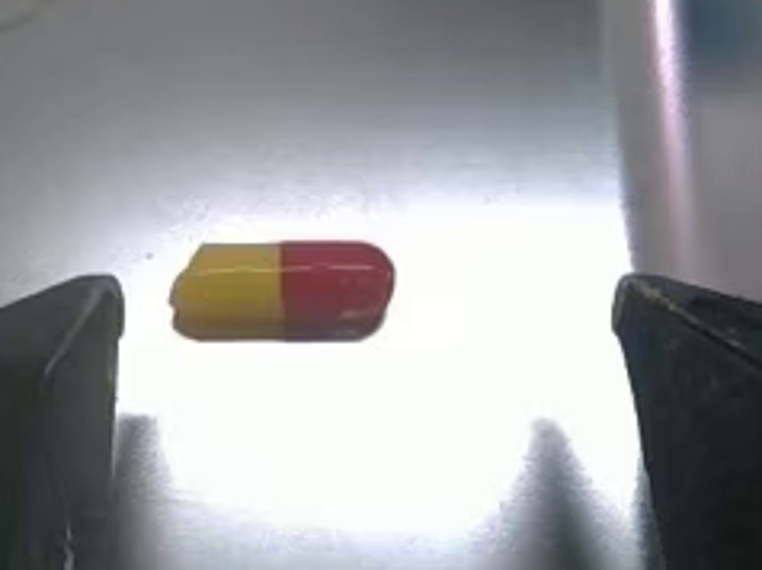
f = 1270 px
- the red-yellow capsule overall length: 0.021m
- the red-yellow capsule distance to camera: 0.119m
